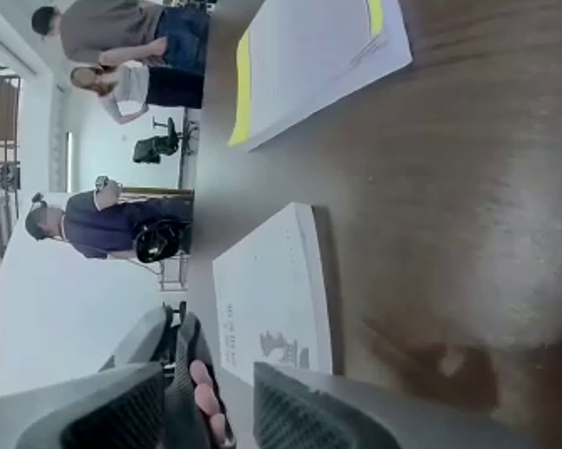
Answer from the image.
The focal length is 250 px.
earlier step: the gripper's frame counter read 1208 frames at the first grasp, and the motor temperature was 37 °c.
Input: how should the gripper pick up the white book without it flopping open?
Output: grip it firmly across the spine so the cover and pages stay pinched together.
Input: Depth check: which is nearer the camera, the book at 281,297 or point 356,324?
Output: Point 356,324.
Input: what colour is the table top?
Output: it's dark brown.
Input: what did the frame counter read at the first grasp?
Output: 1208 frames
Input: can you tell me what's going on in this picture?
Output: it's a sideways view from a gripper over a brown table with a white book and a stack of papers with yellow edges, while a few people stand in a bright room behind it.
